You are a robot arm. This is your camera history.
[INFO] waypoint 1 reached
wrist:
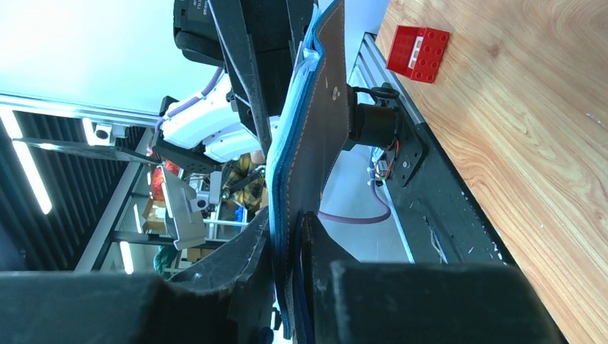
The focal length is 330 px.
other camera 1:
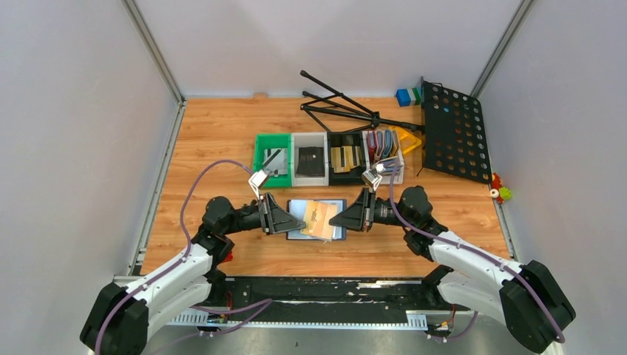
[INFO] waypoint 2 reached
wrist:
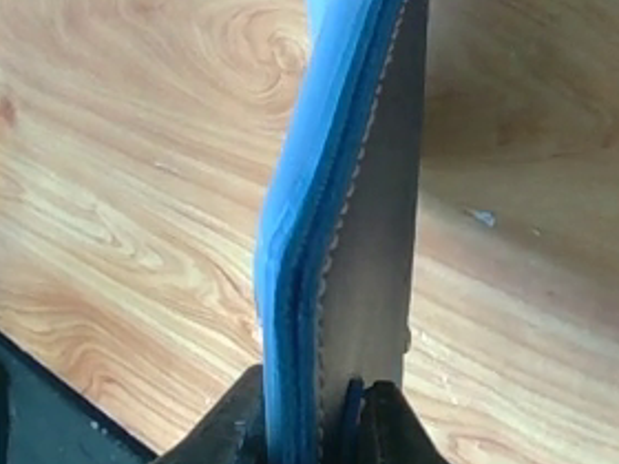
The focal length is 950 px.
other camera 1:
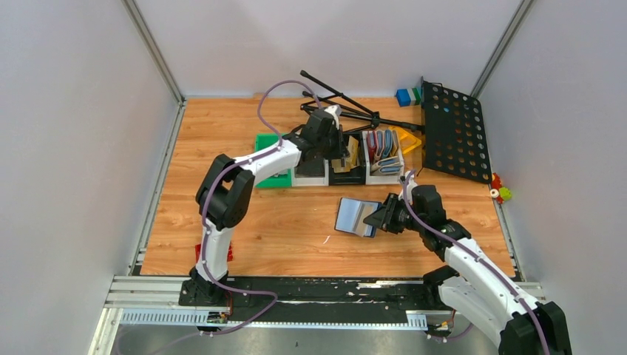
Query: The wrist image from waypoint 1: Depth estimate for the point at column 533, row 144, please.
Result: 26.9 cm
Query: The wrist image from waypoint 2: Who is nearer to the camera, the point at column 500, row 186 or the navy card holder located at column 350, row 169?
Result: The navy card holder located at column 350, row 169
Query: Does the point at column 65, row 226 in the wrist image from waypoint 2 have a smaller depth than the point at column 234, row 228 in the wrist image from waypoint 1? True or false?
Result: True
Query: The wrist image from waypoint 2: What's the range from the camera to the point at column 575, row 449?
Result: 22.2 cm
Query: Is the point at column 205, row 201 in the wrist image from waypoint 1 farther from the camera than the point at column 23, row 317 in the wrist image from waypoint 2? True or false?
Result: True
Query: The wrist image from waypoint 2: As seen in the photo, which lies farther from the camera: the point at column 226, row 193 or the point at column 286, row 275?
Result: The point at column 226, row 193
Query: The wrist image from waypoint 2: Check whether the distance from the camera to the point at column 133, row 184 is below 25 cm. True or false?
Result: False
